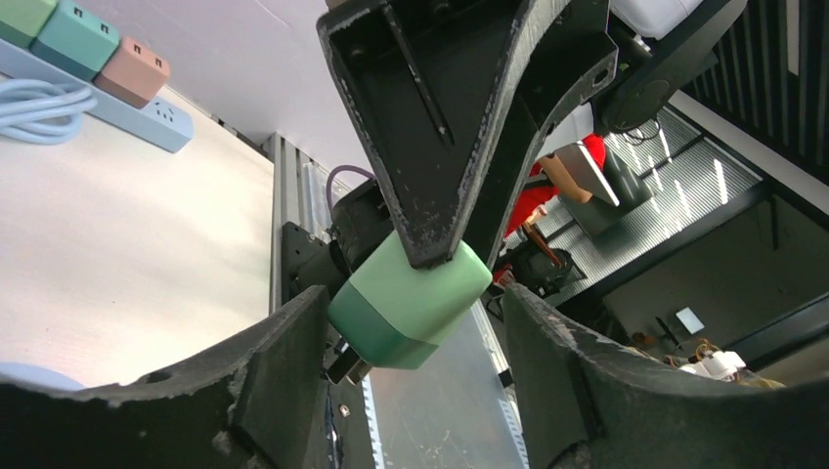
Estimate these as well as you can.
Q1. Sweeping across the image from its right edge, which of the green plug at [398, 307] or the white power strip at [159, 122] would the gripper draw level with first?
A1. The green plug

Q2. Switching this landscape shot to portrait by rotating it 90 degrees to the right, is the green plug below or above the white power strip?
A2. Below

